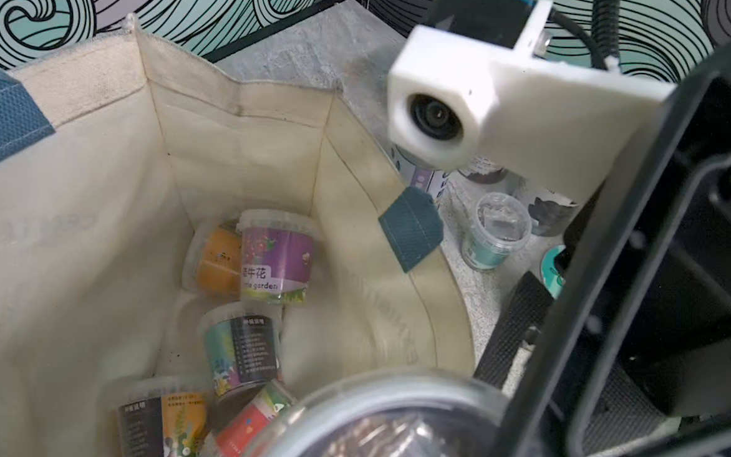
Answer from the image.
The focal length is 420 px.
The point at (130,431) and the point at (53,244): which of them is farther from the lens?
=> the point at (130,431)
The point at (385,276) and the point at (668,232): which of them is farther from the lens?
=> the point at (385,276)
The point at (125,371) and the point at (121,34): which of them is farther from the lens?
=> the point at (125,371)
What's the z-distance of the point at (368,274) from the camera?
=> roughly 11.5 inches
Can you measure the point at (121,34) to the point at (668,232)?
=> roughly 10.5 inches
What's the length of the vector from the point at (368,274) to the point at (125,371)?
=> roughly 8.9 inches
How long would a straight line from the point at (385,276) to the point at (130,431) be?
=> roughly 8.9 inches
